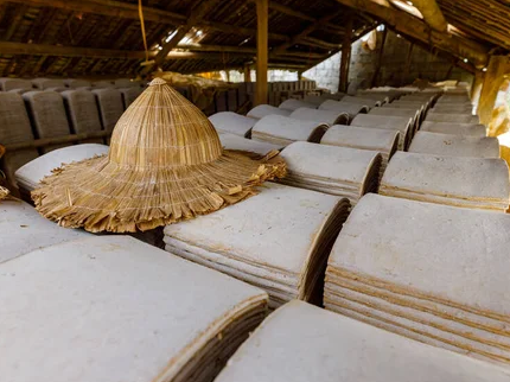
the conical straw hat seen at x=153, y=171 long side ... 43 cm.
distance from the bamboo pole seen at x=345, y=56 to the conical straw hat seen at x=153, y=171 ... 293 cm.
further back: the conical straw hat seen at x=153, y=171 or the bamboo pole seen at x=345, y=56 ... The bamboo pole.
